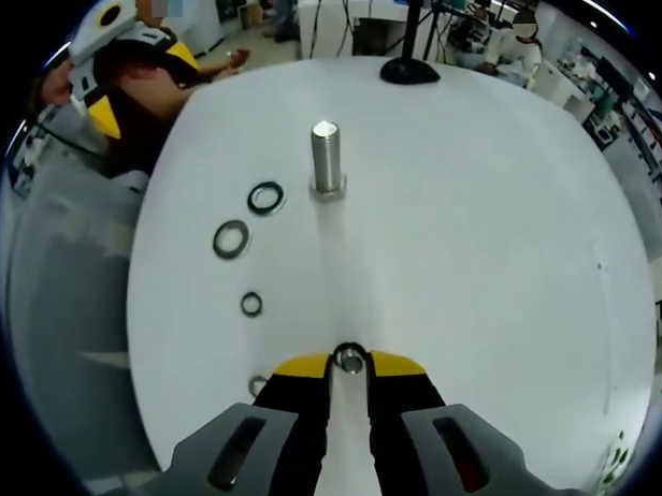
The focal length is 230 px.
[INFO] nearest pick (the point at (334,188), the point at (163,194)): point at (334,188)
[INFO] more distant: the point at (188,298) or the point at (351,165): point at (351,165)
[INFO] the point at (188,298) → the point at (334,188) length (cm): 15.4
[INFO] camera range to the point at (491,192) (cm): 19.0
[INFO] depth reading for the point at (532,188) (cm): 19.5
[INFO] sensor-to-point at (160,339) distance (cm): 14.7
